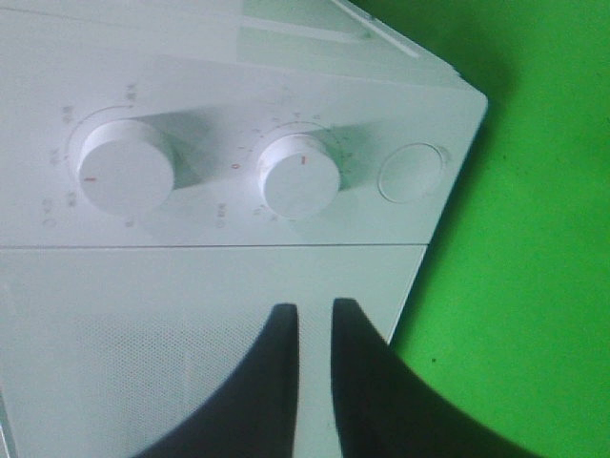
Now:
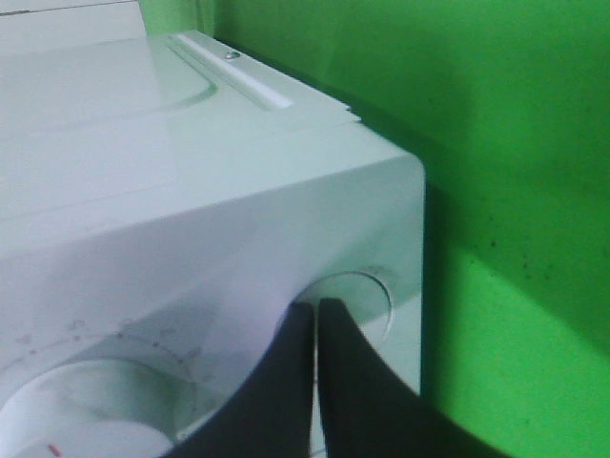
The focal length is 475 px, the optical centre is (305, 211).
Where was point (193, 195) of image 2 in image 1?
[379, 79]
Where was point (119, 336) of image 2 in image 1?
[328, 130]
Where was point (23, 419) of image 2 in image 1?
[291, 145]
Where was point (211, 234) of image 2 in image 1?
[384, 98]
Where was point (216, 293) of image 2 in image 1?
[373, 128]
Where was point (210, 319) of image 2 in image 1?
[364, 140]
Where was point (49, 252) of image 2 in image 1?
[324, 79]
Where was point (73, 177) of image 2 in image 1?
[321, 54]
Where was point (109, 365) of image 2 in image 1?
[319, 142]
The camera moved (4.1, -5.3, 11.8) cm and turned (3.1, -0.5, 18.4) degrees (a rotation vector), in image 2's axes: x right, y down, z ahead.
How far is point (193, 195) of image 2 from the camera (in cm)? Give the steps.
Same point in image 1: (379, 79)
Lens distortion: small
Corrected for the turn = (379, 79) rotated by (-3.1, 0.5, -18.4) degrees = (341, 89)
Shift in x = 341 - 193 = 148 px
Pixels from centre = 341 - 305 = 36 px
Depth = (focal length · move right - pixels from centre · move ahead) / shift = (475 · 4.1 - 36 · 11.8) / 148 = (1947.5 - 424.8) / 148 = 1522.7 / 148 = 10.3 cm
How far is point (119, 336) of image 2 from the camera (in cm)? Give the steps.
Same point in image 1: (328, 130)
Lens distortion: small
Corrected for the turn = (328, 130) rotated by (-3.1, 0.5, -18.4) degrees = (309, 152)
Shift in x = 309 - 119 = 190 px
Pixels from centre = 309 - 305 = 4 px
Depth = (focal length · move right - pixels from centre · move ahead) / shift = (475 · 4.1 - 4 · 11.8) / 190 = (1947.5 - 47.2) / 190 = 1900.3 / 190 = 10.0 cm
